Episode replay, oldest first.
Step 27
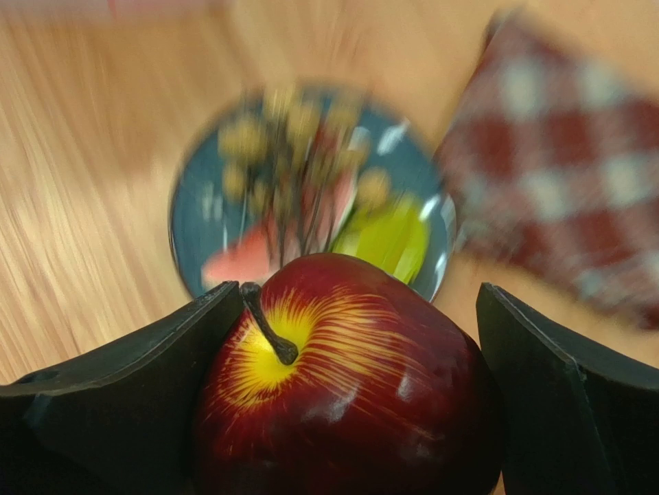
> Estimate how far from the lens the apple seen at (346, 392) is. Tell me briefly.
9.2 centimetres.
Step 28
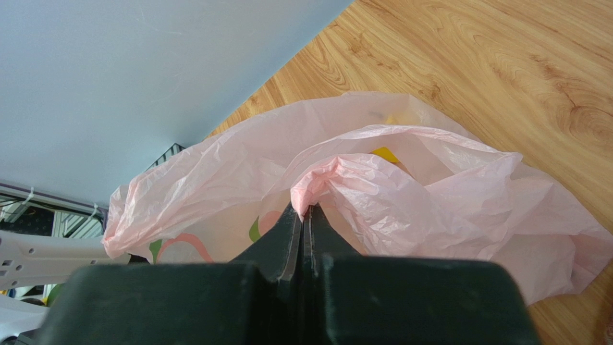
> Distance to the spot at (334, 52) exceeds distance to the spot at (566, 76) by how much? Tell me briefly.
It's 22.4 centimetres farther away.
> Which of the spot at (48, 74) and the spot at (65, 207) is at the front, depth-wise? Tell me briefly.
Closer: the spot at (48, 74)
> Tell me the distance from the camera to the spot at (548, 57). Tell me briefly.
Estimated at 37.9 centimetres.
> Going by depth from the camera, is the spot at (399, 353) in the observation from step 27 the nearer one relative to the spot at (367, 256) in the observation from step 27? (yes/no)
yes
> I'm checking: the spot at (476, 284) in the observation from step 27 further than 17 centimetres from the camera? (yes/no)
yes
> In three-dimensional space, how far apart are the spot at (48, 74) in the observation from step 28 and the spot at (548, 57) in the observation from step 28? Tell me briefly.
Roughly 78.5 centimetres in a straight line.
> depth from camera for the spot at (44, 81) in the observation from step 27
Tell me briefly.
Its depth is about 33.7 centimetres.
